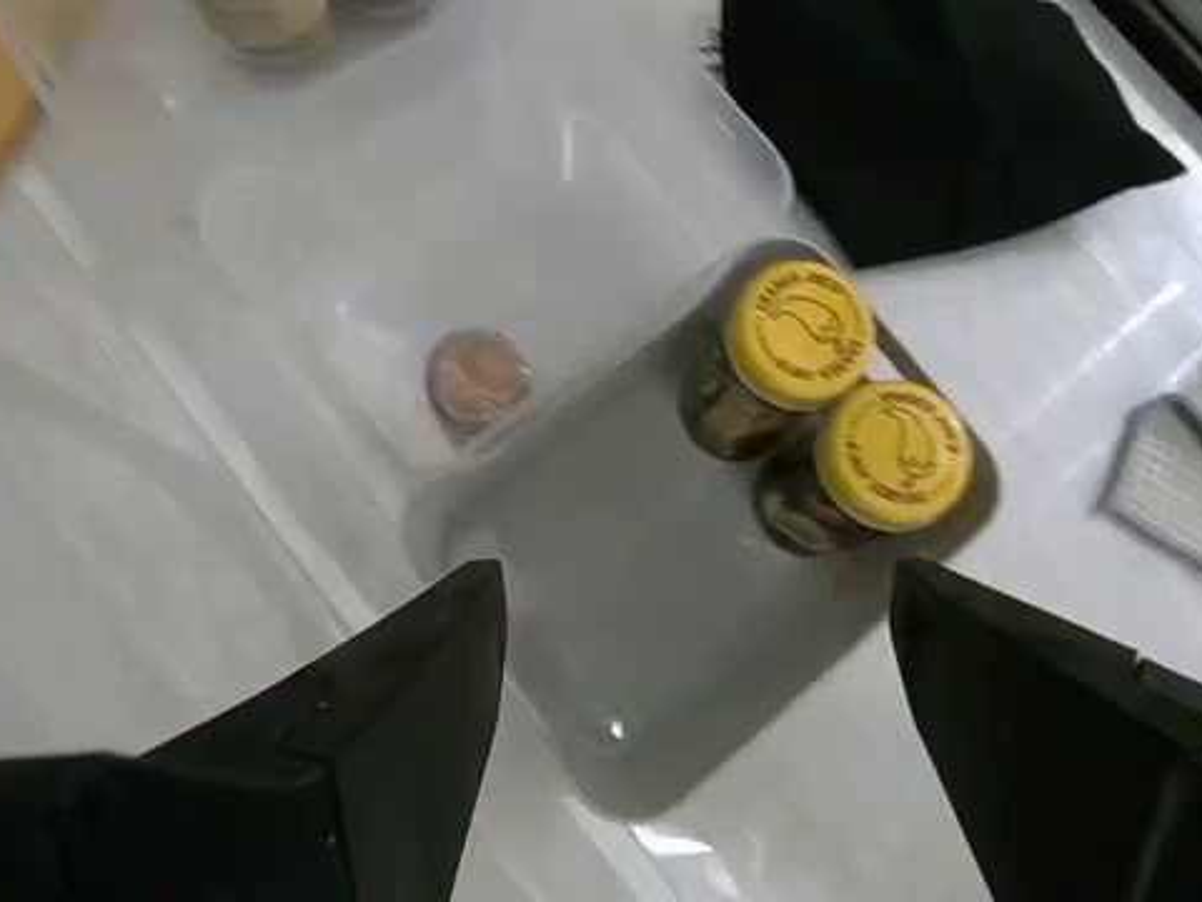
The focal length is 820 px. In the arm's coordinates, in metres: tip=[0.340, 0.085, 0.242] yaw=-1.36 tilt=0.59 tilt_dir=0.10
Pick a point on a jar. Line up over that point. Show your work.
Jar: pixel (862, 484)
Going straight down, the gripper lands at: (613, 629)
Error right in the picture ≈ 0.074 m
Error up in the picture ≈ 0.044 m
Picture right, in the arm's axes = (cos(yaw), sin(yaw)) = (cos(-1.36), sin(-1.36)) = (0.209, -0.978)
Picture up, in the arm's axes = (-sin(yaw), cos(yaw)) = (0.978, 0.209)
Move = error right × picture right + error up × picture up = 0.074 × (0.209, -0.978) + 0.044 × (0.978, 0.209) = (0.058, -0.063) m
New position = tip + move = (0.340, 0.085) + (0.058, -0.063) = (0.398, 0.022) m
Length of the move = √(0.058² + (-0.063)²) = 0.086 m
Lined up before the move (within 0.02 m)? 0.086 ≥ 0.02, so no
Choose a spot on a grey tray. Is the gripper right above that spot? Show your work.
Grey tray: pixel (679, 625)
Going straight down, the gripper lands at: (613, 629)
Error right in the picture ≈ 0.029 m
Error up in the picture ≈ 0.001 m
Picture right, in the arm's axes = (cos(yaw), sin(yaw)) = (cos(-1.36), sin(-1.36)) = (0.209, -0.978)
Picture up, in the arm's axes = (-sin(yaw), cos(yaw)) = (0.978, 0.209)
Move = error right × picture right + error up × picture up = 0.029 × (0.209, -0.978) + 0.001 × (0.978, 0.209) = (0.007, -0.028) m
New position = tip + move = (0.340, 0.085) + (0.007, -0.028) = (0.347, 0.057) m
Length of the move = √(0.007² + (-0.028)²) = 0.029 m
Lined up (within 0.02 m)? 0.029 ≥ 0.02, so no
